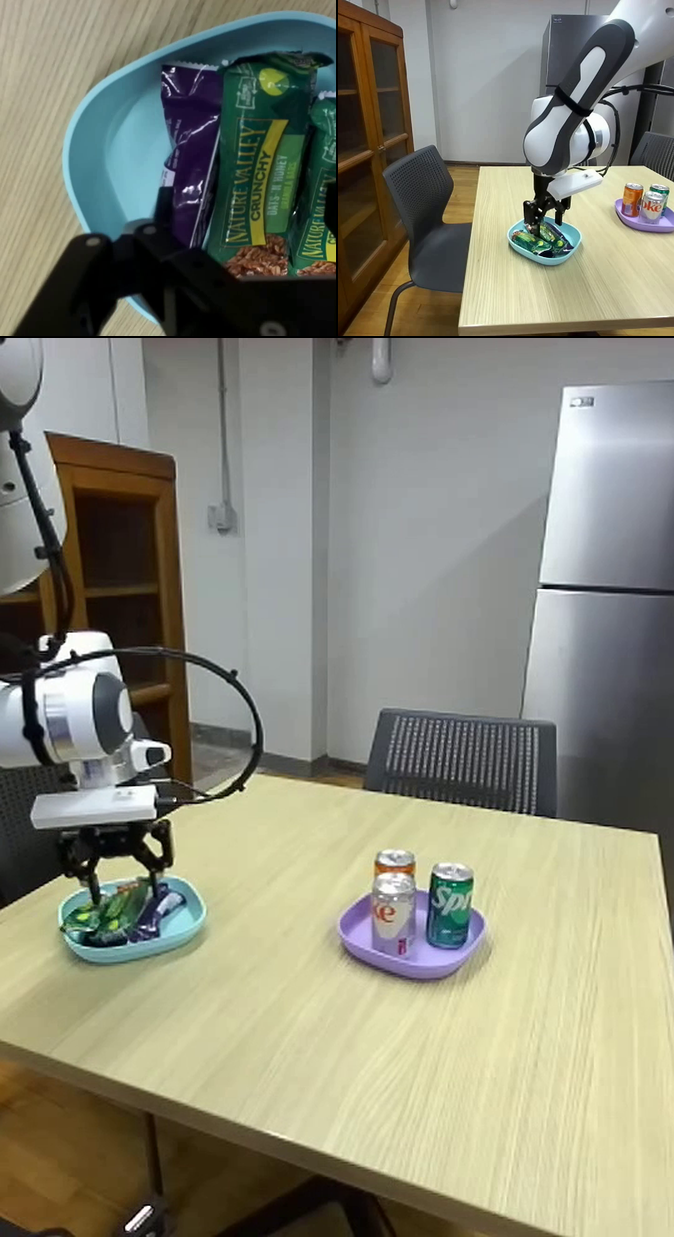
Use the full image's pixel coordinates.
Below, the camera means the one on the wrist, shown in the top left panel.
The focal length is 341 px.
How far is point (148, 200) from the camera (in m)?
0.23
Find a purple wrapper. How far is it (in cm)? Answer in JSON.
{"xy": [191, 140], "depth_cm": 17.5}
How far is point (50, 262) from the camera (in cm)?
25.3
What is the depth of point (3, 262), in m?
0.26
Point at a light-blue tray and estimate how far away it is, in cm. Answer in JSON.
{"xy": [120, 140], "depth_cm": 21.4}
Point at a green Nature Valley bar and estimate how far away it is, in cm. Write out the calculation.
Location: (254, 176)
Edge pixels: (260, 245), (277, 52)
Apparent size = √((277 - 260)² + (245 - 52)²) = 194 px
Actual size ≈ 9.9 cm
Depth = focal length × actual size / apparent size = 341 × 9.9 / 194 = 17.4 cm
